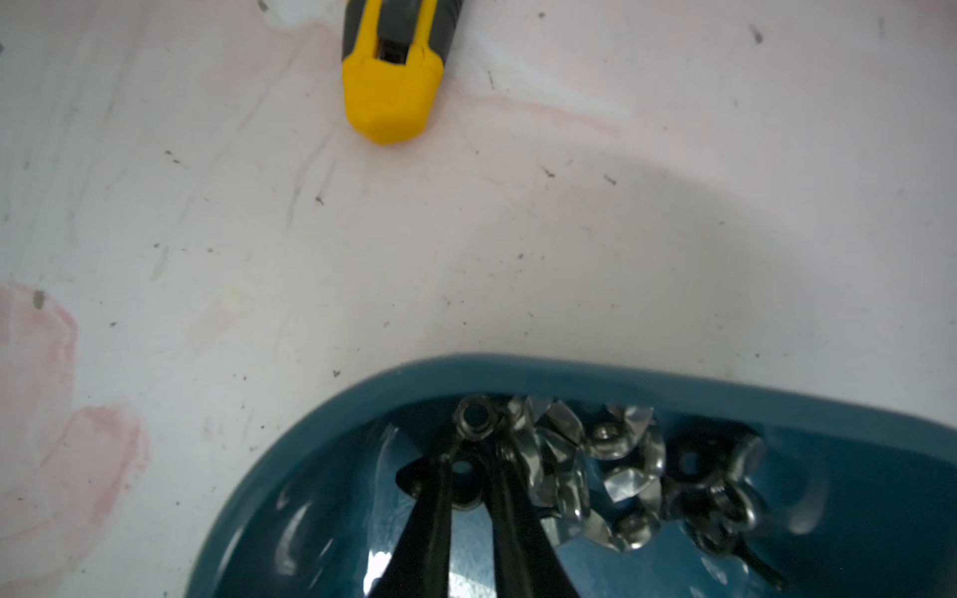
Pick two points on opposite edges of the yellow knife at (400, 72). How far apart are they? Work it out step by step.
True size: about 3.2 cm
Endpoints: (342, 72), (443, 72)
Size in pixels = 443 - 342 = 101 px
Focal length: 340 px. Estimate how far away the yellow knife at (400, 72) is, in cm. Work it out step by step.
Distance = focal length * true size / size in pixels = 340 * 3.2 / 101 = 10.8 cm
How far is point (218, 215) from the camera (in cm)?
11.8
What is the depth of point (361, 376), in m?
0.118
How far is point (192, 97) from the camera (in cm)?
11.9
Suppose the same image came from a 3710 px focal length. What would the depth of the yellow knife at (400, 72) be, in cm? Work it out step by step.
Distance = focal length * true size / size in pixels = 3710 * 3.2 / 101 = 117.5 cm
